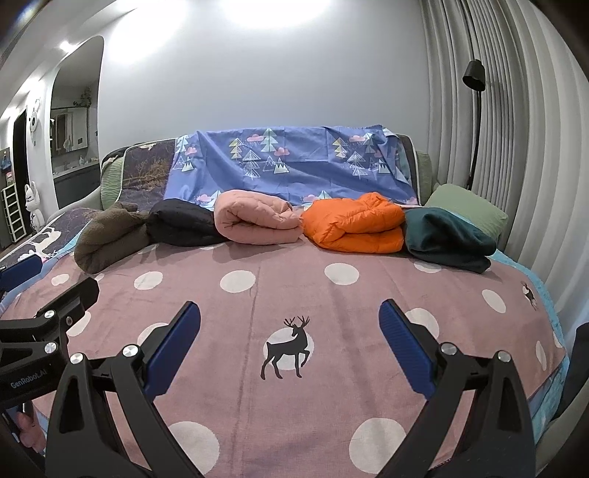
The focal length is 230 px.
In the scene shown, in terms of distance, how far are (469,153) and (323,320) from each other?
1.37 meters

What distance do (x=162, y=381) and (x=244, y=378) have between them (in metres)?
0.21

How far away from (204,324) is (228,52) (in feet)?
5.47

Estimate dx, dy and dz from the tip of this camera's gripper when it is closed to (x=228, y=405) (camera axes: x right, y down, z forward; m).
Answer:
(-0.074, 0.157, 0.074)

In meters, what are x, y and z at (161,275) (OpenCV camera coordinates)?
(-0.284, 0.080, 0.432)

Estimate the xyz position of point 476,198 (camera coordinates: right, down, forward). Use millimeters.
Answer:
(887, -193, 802)

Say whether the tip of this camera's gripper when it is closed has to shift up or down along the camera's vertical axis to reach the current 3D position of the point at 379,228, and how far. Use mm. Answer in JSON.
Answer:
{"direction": "up", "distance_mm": 60}

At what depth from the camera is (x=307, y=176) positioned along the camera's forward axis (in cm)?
121.5

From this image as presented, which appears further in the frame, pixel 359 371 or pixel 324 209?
pixel 324 209

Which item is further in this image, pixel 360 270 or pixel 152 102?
pixel 152 102

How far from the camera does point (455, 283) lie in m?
0.36

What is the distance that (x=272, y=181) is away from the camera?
3.967ft

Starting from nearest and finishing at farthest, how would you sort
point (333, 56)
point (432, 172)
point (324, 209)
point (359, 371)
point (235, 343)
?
point (359, 371) → point (235, 343) → point (324, 209) → point (333, 56) → point (432, 172)

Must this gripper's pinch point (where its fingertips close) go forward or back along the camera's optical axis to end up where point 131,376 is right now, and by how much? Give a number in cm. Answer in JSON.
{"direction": "back", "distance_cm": 7.8}

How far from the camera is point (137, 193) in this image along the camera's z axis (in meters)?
1.21

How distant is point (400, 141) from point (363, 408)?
4.648 feet

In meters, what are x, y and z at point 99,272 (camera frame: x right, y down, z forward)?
(-0.543, 0.095, 0.464)

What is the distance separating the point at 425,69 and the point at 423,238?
165.3 centimetres

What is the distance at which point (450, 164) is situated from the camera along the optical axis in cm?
117.2

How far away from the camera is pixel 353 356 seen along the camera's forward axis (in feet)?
0.87

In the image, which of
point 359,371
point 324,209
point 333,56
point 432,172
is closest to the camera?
point 359,371

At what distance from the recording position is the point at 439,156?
1279 millimetres

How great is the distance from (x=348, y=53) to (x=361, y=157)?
816 millimetres

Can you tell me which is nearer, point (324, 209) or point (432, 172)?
point (324, 209)

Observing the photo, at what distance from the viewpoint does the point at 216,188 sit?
3.980 ft

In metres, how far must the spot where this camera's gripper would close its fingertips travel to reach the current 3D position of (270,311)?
0.24

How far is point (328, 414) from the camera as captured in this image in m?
0.19
